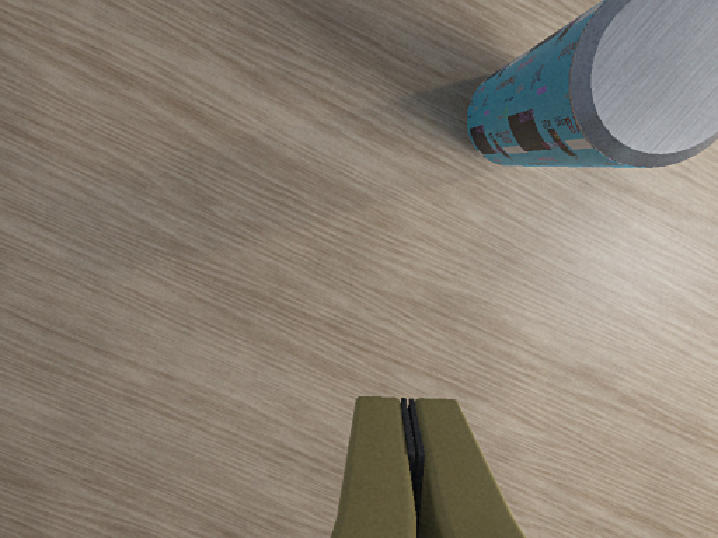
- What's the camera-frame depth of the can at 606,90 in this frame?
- 12.4 cm or so.
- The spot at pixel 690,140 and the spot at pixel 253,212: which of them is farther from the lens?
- Farther: the spot at pixel 253,212
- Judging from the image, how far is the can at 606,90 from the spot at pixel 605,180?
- About 15.7 cm apart.
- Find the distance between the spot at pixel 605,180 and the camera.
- Depth: 26.1 cm.
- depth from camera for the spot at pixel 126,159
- Approximately 25.9 cm.
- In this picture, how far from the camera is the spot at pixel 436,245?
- Looks like 27.1 cm.
